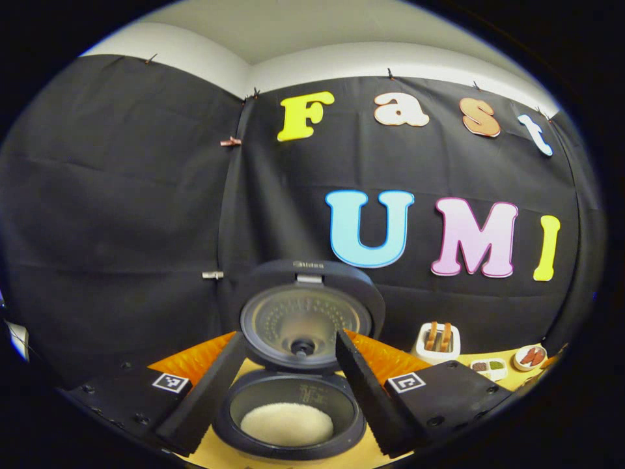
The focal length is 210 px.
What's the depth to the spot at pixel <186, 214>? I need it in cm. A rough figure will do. Depth: 73 centimeters.
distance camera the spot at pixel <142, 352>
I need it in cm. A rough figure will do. It's about 47 centimeters away.
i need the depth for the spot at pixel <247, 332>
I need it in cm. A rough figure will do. It's roughly 28 centimeters from the lens.
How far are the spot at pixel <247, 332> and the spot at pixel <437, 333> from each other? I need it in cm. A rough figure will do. My estimate is 47 centimeters.
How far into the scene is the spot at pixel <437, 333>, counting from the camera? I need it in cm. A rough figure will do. Its depth is about 42 centimeters.
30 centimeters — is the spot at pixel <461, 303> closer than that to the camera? No.
